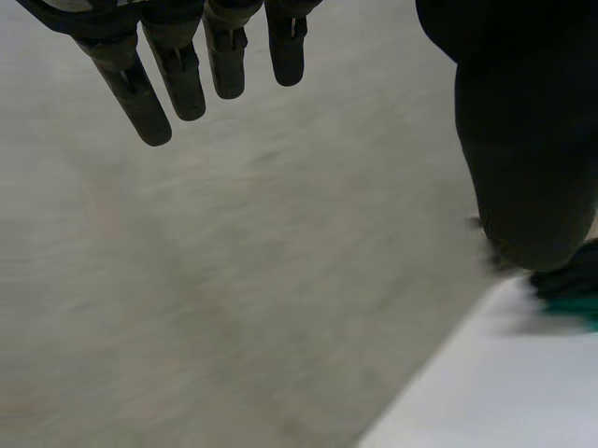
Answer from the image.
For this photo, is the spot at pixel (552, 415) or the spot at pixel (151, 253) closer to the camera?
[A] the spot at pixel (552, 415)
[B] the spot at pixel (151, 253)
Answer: [A] the spot at pixel (552, 415)
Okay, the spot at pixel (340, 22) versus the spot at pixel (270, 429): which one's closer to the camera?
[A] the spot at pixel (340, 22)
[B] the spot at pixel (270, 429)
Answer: [B] the spot at pixel (270, 429)
